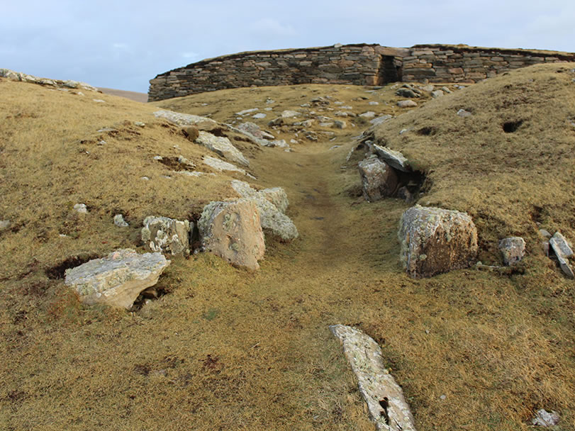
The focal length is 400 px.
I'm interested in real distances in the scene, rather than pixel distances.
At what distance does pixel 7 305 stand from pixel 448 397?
5.05 metres

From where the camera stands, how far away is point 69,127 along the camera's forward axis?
9782 millimetres

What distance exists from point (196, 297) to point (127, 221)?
2155 mm

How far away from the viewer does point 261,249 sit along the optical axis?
6.65 metres

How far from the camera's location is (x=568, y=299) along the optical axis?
491cm

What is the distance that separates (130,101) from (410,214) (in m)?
12.8

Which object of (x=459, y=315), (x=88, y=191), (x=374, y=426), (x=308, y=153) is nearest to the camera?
(x=374, y=426)

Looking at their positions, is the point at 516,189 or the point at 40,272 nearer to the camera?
the point at 40,272

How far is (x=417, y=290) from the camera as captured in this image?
5478 mm

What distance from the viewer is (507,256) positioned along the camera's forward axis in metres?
5.68

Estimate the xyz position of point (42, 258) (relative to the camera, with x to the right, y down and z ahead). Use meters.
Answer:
(-3.47, 0.61, 5.78)

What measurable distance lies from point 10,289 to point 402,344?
486 centimetres

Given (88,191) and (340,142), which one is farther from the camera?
(340,142)

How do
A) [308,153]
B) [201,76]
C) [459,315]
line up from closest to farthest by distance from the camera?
[459,315] → [308,153] → [201,76]

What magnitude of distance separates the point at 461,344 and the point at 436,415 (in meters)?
1.06

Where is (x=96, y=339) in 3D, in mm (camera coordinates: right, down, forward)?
(-2131, 1393, 4546)

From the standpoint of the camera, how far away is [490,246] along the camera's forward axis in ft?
19.6

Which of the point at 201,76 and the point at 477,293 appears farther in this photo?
the point at 201,76

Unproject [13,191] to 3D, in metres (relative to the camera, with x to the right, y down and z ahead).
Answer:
(-4.99, -0.44, 7.43)

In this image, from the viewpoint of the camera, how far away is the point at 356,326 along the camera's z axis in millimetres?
4792

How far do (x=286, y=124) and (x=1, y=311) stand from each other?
1497 centimetres

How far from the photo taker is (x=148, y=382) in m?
3.98

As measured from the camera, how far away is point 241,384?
13.1 feet
